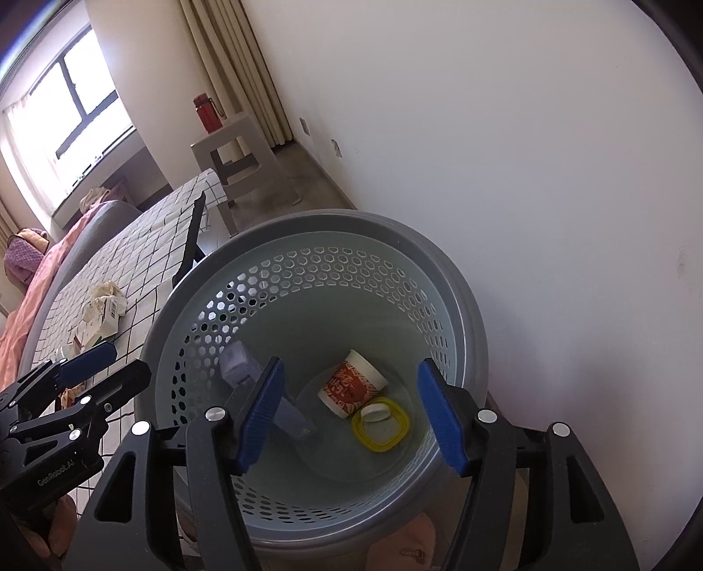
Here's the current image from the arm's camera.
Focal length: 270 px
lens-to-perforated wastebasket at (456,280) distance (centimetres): 15.5
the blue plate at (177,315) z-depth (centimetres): No blue plate visible
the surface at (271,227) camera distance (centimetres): 23.9
